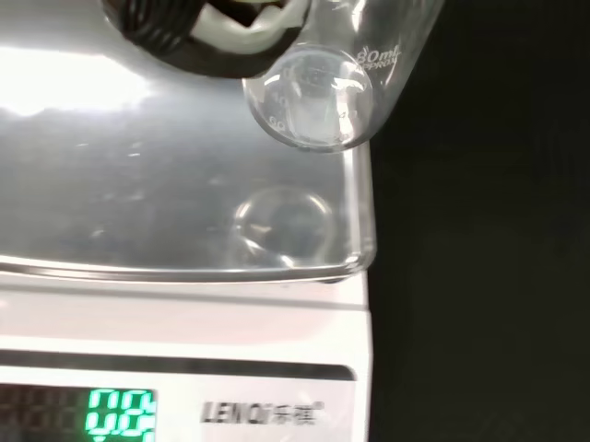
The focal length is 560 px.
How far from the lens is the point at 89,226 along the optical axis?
218 millimetres

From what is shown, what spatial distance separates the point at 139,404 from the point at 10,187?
9.7 centimetres

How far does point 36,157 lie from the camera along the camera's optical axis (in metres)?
0.227

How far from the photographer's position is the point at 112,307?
0.709ft

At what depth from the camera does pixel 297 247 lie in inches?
8.84

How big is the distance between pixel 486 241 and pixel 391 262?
46 millimetres

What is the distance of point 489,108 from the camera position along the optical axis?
0.278 m

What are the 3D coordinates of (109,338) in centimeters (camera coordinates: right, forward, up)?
(-7.0, 21.2, -4.4)

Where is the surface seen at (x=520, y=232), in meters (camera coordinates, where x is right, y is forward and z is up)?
(0.101, 0.257, -0.005)

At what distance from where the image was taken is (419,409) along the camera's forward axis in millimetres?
226

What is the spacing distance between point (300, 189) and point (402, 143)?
0.196ft

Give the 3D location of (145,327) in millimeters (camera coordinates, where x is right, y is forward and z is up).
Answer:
(-58, 215, -40)

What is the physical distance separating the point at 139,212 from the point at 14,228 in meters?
0.045

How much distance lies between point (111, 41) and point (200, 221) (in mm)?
97

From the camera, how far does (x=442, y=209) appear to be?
0.835ft

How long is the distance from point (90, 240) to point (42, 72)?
3.24 inches

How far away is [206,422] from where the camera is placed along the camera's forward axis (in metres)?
0.212

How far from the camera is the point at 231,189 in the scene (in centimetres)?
23.3
